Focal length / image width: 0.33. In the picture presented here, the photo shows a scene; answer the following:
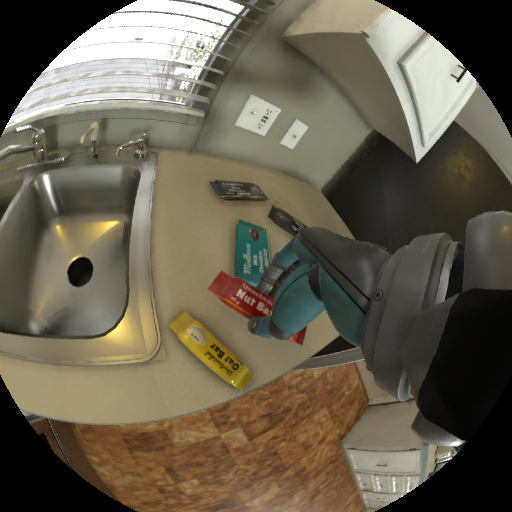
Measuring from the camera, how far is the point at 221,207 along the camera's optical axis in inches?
14.19

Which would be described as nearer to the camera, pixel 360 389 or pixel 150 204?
pixel 150 204

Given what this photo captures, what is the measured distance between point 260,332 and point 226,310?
12.2 centimetres

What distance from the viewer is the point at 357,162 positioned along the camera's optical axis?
740 millimetres

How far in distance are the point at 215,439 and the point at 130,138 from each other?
1.519 m

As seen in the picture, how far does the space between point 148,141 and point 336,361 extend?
51.94 inches

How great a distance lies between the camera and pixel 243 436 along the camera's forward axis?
25.97 inches

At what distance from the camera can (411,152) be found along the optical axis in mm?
367

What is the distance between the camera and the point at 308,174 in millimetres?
741

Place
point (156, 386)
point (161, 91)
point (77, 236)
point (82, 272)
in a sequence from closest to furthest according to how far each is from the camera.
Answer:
point (156, 386)
point (161, 91)
point (77, 236)
point (82, 272)

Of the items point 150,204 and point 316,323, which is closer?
point 150,204

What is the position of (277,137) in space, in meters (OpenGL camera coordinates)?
(0.080, 0.438, -0.519)

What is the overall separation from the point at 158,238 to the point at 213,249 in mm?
97

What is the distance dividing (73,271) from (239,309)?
514 mm

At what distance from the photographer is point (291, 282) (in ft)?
0.305

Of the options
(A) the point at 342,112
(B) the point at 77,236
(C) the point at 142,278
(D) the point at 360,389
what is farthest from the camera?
(D) the point at 360,389

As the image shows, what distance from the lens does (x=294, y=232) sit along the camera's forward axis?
0.424m

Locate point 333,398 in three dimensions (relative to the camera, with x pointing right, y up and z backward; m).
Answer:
(0.730, -1.341, -1.081)

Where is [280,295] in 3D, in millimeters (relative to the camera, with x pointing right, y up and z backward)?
(15, -24, -99)

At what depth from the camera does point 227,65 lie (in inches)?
9.55

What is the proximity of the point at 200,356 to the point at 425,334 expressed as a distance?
0.684ft

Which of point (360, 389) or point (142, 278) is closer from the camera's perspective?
point (142, 278)

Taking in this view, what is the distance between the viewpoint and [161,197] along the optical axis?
0.293 meters
